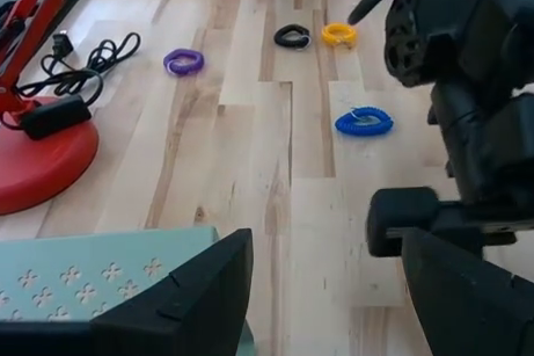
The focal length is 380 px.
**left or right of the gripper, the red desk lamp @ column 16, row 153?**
Left

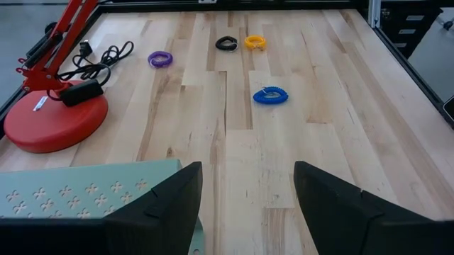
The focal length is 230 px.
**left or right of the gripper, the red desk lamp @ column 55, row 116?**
Left

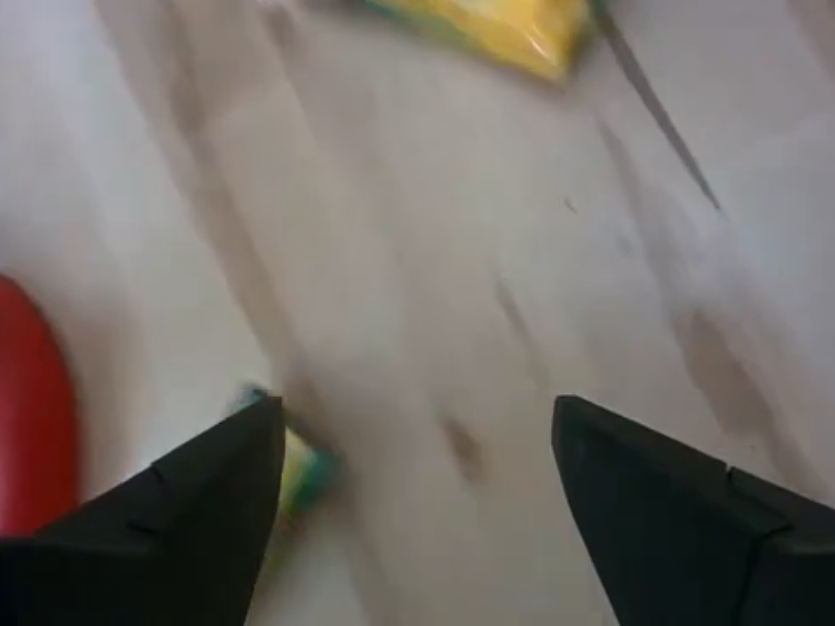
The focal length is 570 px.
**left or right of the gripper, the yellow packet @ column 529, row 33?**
Right

